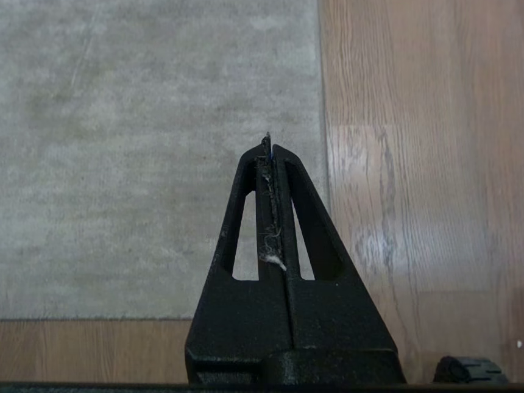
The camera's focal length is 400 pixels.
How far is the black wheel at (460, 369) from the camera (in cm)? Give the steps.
Physical size ≈ 10.1 cm
Endpoints: (435, 369), (502, 371)
Apparent size = √((502 − 435)² + (371 − 369)²) = 67 px
Distance = focal length × physical size ÷ apparent size = 400 × 10.1 ÷ 67 = 60.3 cm
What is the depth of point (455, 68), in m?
0.740
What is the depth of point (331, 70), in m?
0.743
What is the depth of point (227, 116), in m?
0.723
